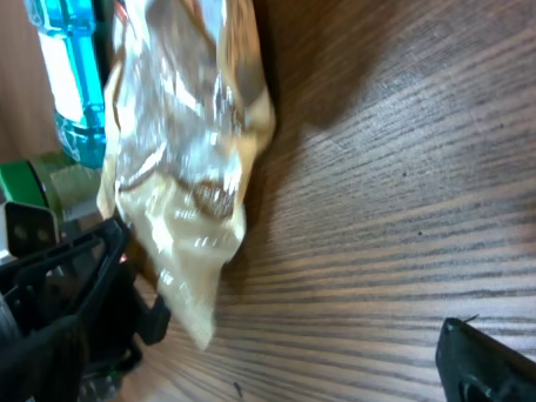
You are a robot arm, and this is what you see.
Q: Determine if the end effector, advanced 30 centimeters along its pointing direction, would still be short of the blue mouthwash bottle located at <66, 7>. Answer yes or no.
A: No.
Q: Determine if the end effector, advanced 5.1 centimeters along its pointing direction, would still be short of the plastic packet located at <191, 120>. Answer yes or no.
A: Yes.
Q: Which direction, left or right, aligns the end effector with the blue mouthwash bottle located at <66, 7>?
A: Left.
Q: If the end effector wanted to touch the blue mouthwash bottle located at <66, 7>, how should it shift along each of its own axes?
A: Left: 12.3 centimeters / up: 8.0 centimeters / forward: 19.0 centimeters.
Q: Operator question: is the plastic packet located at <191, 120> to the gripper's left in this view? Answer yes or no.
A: Yes.
